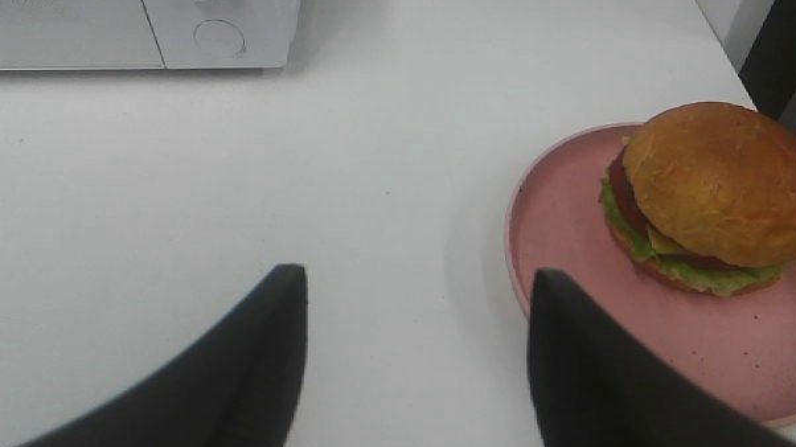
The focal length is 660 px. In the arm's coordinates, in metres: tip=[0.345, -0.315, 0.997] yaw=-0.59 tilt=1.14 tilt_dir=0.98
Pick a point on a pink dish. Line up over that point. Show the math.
Pink dish: pixel (567, 232)
Going straight down, the gripper lands: below the image
Gap right in the image ≈ 0.102 m
Gap up in the image ≈ 0.186 m
Image right, in the arm's axes = (cos(yaw), sin(yaw)) = (cos(-0.59), sin(-0.59)) = (0.831, -0.556)
Image up, in the arm's axes = (-sin(yaw), cos(yaw)) = (0.556, 0.831)
Move = gap right × image right + gap up × image up = 0.102 × (0.831, -0.556) + 0.186 × (0.556, 0.831) = (0.188, 0.098) m
Goal = tip + move = (0.345, -0.315) + (0.188, 0.098) = (0.533, -0.217) m
Length of the move = √(0.188² + 0.098²) = 0.212 m
Lined up already (within 0.02 m)? 0.212 ≥ 0.02, so no
